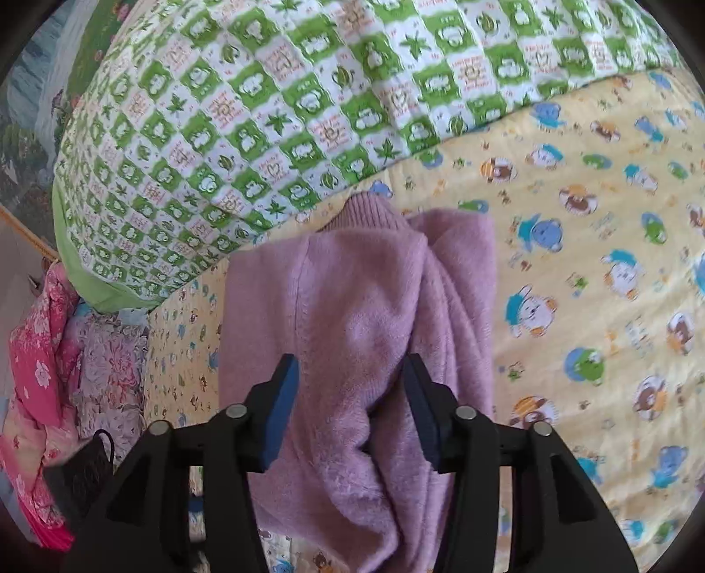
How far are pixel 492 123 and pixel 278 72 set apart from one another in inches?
8.17

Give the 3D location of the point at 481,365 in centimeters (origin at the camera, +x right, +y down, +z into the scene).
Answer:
(7.6, 4.2, 14.2)

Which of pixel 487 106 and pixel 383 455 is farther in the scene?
pixel 487 106

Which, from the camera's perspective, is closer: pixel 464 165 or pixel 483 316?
pixel 483 316

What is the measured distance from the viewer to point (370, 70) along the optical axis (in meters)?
0.179

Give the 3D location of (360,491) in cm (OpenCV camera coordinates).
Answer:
(0.5, 10.7, 11.9)

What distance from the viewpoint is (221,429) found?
0.067m

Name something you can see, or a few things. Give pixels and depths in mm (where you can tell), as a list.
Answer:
- small mauve fleece garment [352,334]
- green-and-white checked quilt [308,97]: 207 mm
- yellow cartoon-print sheet [594,246]

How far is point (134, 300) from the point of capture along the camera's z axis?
0.518m

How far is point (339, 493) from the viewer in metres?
0.119

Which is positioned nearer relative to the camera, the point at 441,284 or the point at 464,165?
the point at 441,284

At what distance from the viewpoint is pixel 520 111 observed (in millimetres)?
180

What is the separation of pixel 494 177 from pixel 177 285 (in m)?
0.562

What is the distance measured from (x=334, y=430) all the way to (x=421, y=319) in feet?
0.251

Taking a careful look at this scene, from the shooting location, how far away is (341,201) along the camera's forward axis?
0.938 feet

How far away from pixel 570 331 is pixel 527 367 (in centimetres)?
3.7

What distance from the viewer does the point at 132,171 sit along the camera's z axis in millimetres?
241

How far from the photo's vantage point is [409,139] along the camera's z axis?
23.7cm
